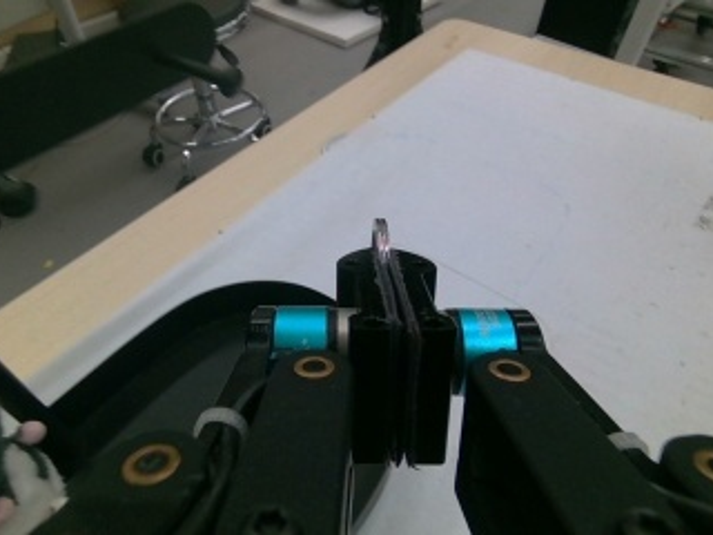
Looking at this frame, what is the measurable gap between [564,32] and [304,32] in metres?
1.099

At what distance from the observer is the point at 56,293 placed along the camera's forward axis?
0.335 meters

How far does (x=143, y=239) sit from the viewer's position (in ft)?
1.229

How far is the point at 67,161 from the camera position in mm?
1454

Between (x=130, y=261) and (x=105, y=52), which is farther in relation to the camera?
(x=130, y=261)

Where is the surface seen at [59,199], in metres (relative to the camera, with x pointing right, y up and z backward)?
(-0.857, 0.196, -1.338)

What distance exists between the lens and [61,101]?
139 millimetres

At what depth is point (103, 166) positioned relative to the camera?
1.443m

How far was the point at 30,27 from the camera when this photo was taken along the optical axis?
1.891 meters

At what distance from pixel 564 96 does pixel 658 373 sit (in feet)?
1.059

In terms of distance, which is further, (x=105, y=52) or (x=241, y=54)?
(x=241, y=54)

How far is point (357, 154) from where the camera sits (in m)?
0.430

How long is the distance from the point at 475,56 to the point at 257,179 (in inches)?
12.31

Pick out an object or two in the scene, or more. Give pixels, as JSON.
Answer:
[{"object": "thin key ring", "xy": [379, 237]}]

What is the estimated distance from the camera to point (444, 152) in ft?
1.431

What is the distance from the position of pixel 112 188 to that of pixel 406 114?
1.185m

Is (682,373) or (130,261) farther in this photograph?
(130,261)

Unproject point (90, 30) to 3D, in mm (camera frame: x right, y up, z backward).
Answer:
(-1174, 1047, -2047)
